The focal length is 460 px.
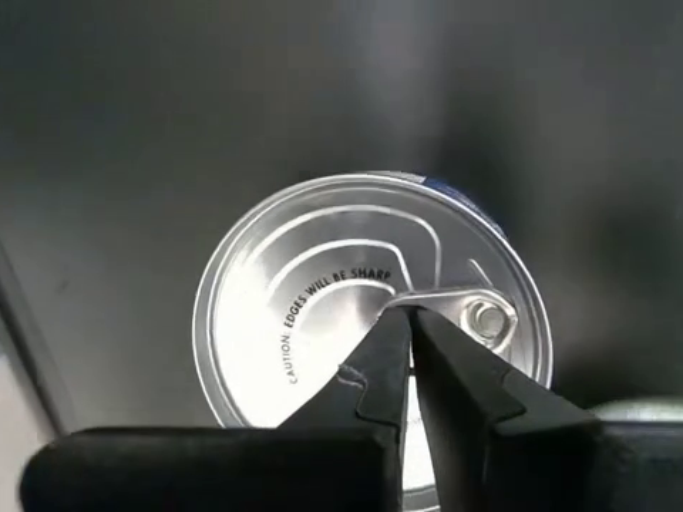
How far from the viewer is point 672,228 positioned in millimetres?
109

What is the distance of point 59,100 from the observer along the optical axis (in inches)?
5.63

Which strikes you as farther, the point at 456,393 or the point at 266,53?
the point at 266,53

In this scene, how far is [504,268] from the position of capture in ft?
0.359

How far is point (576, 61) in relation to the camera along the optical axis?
10.6 cm

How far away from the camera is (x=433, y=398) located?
0.084 meters

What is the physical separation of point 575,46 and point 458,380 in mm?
87

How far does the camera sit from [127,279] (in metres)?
0.152

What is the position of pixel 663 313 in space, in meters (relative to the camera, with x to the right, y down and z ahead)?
(0.084, 0.015, 0.114)

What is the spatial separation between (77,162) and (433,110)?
10.8cm

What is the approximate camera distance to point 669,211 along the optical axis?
10.8 centimetres

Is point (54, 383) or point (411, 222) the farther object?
point (54, 383)

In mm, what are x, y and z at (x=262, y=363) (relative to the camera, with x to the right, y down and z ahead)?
(-20, 28, 122)

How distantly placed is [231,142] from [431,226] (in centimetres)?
6.3

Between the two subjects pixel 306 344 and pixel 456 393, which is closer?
pixel 456 393

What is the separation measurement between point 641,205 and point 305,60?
9.4cm

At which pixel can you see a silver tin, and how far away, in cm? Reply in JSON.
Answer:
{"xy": [352, 320], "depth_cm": 11.5}

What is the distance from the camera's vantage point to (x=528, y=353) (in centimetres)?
11.5
